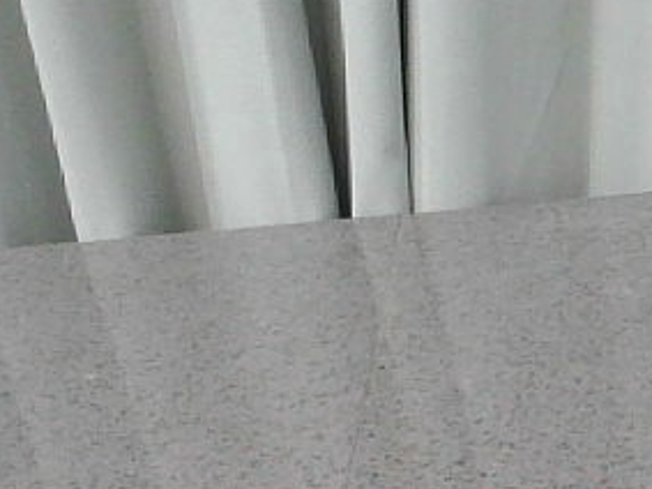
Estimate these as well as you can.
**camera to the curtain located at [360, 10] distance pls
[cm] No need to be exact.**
70

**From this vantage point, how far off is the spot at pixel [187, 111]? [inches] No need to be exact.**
31

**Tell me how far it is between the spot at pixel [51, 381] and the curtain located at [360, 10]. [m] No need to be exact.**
0.29

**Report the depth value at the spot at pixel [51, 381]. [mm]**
625

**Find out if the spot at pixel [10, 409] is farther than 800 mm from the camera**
No

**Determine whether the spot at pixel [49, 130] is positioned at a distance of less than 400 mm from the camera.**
No

